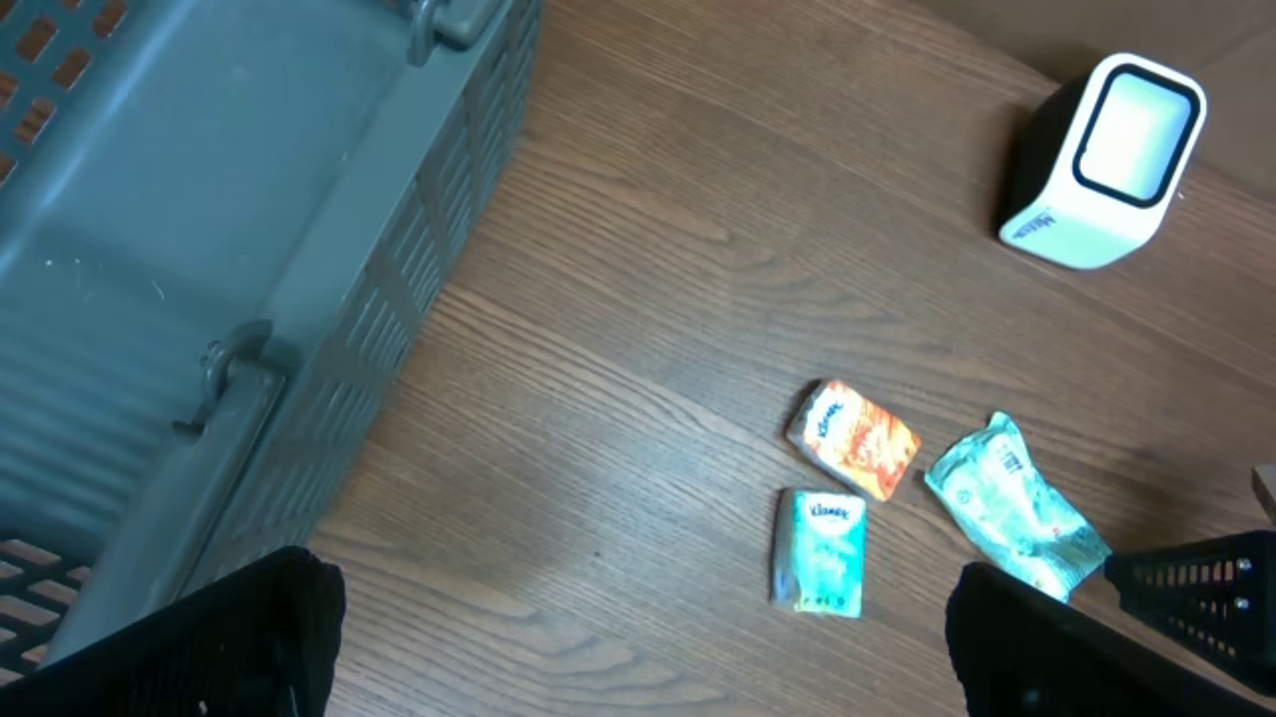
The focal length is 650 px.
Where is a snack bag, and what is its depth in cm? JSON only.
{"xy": [858, 441], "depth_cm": 42.1}
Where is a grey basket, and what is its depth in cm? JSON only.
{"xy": [254, 142], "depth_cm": 39.3}
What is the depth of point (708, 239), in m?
0.458
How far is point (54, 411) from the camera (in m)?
0.355
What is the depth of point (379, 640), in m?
0.386
